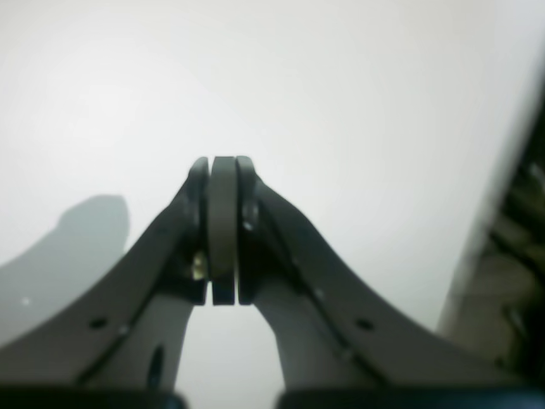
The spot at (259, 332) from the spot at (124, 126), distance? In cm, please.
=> 17.8 centimetres
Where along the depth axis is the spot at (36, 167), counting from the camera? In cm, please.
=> 17.0 centimetres
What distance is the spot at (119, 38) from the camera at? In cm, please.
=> 18.4 centimetres
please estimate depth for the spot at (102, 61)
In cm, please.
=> 18.1 centimetres
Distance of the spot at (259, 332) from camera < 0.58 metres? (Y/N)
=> Y
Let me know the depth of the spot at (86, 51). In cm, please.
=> 17.6 centimetres
